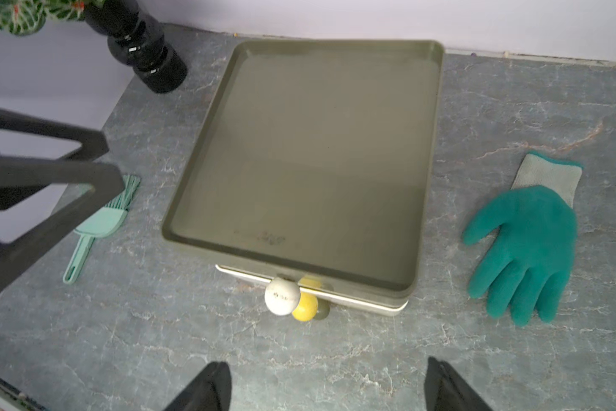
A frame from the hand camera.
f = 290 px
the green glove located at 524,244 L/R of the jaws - Right
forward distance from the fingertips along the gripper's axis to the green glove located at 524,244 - 24 cm
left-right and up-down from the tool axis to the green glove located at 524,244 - 24 cm right, then 9 cm down
